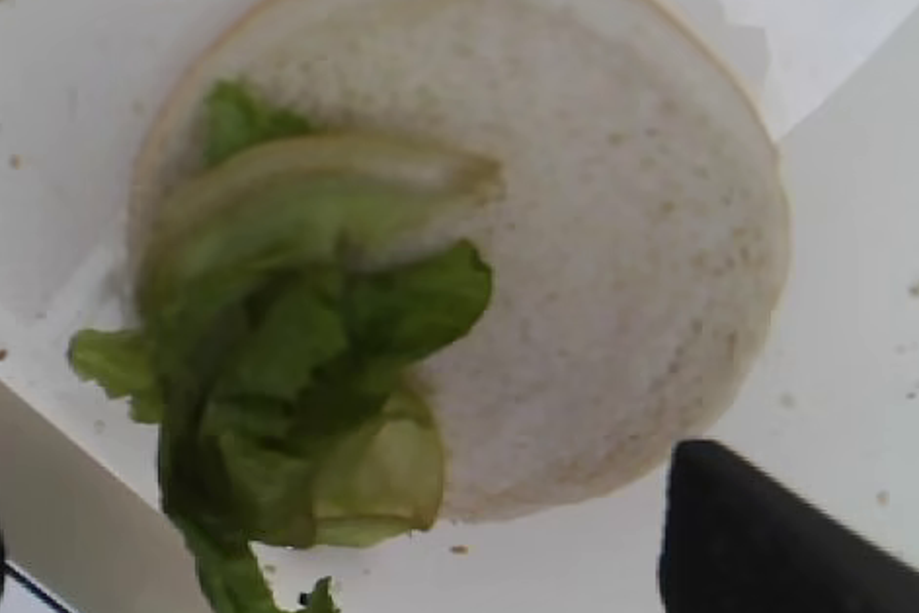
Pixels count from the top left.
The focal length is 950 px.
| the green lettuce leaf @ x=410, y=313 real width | 0.013 m. |
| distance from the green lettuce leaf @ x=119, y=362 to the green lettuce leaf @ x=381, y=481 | 0.046 m. |
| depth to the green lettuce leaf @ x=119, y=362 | 0.153 m. |
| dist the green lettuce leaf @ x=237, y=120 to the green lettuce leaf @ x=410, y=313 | 0.036 m. |
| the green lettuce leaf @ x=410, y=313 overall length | 0.021 m. |
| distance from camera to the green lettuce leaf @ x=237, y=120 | 0.134 m. |
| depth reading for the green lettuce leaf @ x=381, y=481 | 0.149 m. |
